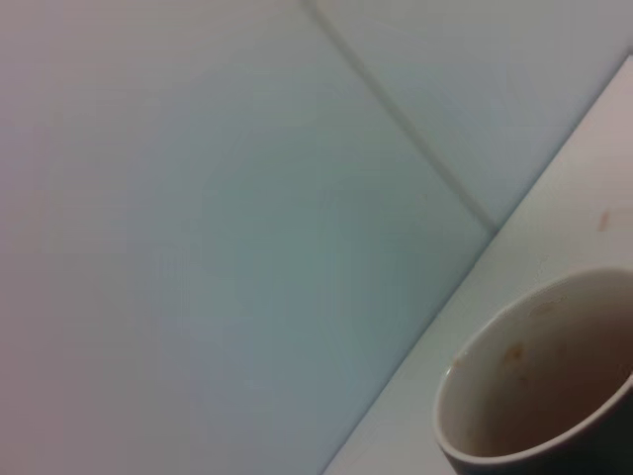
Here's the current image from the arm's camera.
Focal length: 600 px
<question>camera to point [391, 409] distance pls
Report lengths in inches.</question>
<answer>16.7</answer>
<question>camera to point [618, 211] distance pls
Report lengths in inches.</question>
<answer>16.0</answer>
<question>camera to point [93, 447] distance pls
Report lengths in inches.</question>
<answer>14.4</answer>
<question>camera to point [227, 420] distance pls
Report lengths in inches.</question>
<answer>15.8</answer>
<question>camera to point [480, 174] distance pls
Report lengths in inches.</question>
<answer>21.3</answer>
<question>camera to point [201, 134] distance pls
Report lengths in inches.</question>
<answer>17.1</answer>
